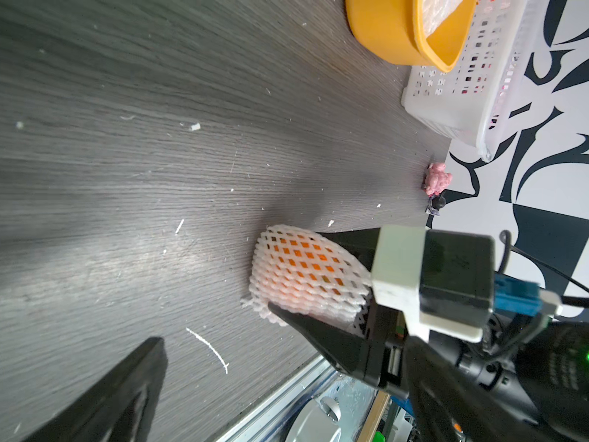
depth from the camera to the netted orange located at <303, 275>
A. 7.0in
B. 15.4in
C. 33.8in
A. 7.0in
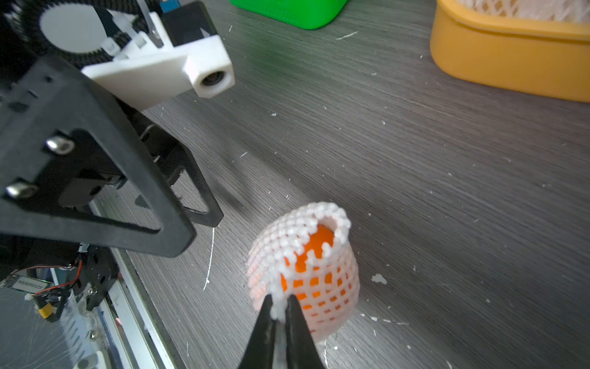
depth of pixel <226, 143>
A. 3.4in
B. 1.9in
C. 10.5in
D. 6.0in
C. 10.5in
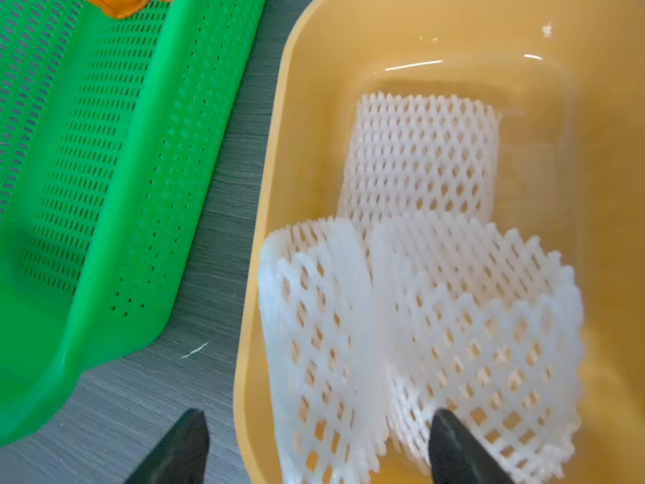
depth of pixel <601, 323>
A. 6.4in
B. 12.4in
A. 6.4in
